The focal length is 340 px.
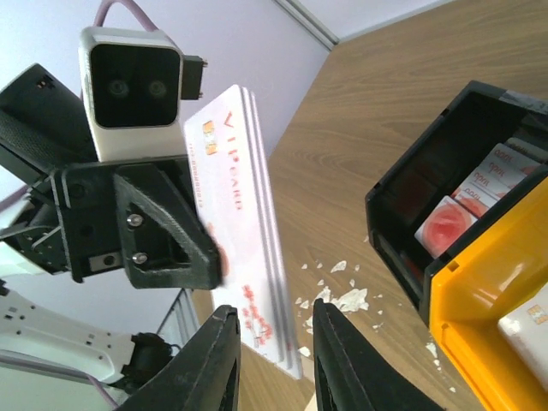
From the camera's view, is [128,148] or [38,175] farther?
[38,175]

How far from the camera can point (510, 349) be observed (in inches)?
9.43

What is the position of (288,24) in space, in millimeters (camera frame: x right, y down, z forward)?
(31, -441, 805)

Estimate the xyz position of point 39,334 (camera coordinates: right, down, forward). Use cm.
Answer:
(-31.2, 16.9, 43.9)

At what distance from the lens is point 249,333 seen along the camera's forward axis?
0.118 metres

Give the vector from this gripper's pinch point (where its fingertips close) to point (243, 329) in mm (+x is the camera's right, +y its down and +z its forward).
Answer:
(-12, 12, 26)

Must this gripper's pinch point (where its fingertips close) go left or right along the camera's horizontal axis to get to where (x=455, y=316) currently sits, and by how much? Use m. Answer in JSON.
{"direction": "right", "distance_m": 0.135}

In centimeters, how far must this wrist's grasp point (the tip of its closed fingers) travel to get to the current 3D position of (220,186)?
5.1

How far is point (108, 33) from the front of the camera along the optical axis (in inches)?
5.96

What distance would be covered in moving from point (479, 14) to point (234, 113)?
1.644ft

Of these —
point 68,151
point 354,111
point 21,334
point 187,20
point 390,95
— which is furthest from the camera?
point 187,20

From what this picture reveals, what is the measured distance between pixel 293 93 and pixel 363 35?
21.6 centimetres

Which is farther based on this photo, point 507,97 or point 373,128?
point 373,128

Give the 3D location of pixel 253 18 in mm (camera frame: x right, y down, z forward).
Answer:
(-52, -437, 771)

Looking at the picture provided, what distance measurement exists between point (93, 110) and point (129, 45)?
35mm

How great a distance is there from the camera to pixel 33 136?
0.212m

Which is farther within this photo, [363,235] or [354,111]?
[354,111]

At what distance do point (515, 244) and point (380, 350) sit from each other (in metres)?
0.174

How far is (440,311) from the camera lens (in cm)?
24.3

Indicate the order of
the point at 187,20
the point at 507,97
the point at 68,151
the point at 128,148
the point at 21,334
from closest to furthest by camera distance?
the point at 128,148 < the point at 68,151 < the point at 507,97 < the point at 21,334 < the point at 187,20

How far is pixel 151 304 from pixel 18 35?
2.094 ft

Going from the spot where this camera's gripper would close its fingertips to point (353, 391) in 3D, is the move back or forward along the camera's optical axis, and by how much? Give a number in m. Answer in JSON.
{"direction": "back", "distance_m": 0.039}

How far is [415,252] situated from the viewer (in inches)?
13.52

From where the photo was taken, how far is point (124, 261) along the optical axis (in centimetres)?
18.2

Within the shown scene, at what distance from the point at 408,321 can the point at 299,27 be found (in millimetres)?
743

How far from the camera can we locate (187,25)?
722 mm

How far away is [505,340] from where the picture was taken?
0.245 meters
